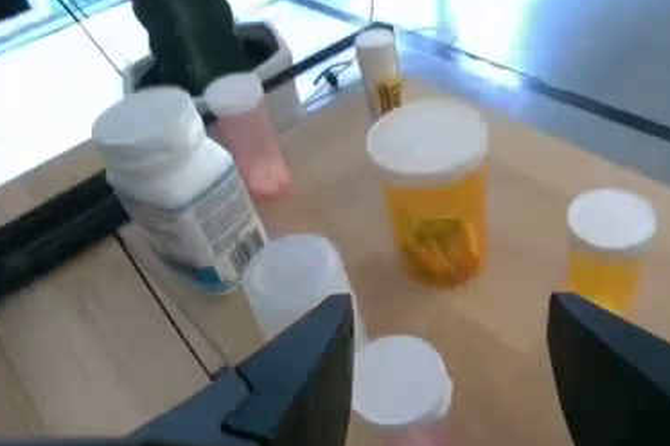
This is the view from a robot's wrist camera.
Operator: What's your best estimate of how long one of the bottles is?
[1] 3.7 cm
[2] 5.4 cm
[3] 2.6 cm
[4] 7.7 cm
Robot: 4
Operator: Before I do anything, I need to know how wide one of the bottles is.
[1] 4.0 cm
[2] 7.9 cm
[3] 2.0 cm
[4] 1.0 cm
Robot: 1
